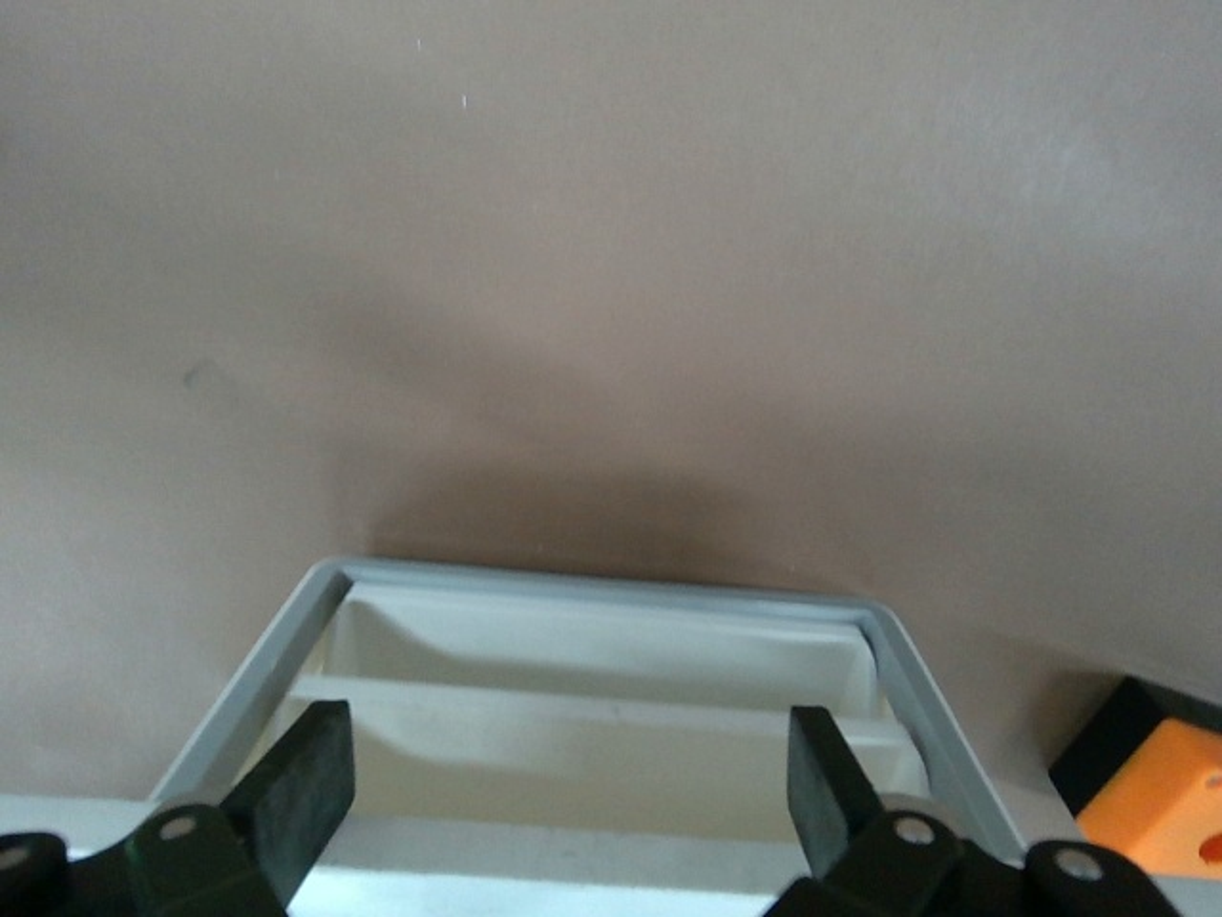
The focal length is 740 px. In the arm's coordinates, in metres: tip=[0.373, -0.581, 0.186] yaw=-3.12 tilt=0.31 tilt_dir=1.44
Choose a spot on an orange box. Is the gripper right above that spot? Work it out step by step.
Orange box: pixel (1156, 812)
Going straight down, the gripper lands at: (613, 441)
Gap right in the image ≈ 0.257 m
Gap up in the image ≈ -0.169 m
Image right, in the arm's axes = (cos(yaw), sin(yaw)) = (cos(-3.12), sin(-3.12)) = (-1.000, -0.022)
Image up, in the arm's axes = (-sin(yaw), cos(yaw)) = (0.022, -1.000)
Move = gap right * image right + gap up * image up = 0.257 * (-1.000, -0.022) + (-0.169) * (0.022, -1.000) = (-0.261, 0.163) m
Target = tip + move = (0.373, -0.581) + (-0.261, 0.163) = (0.112, -0.418) m
Length of the move = sqrt((-0.261)^2 + 0.163^2) = 0.308 m
Lined up (within 0.02 m)? 0.308 >= 0.02, so no
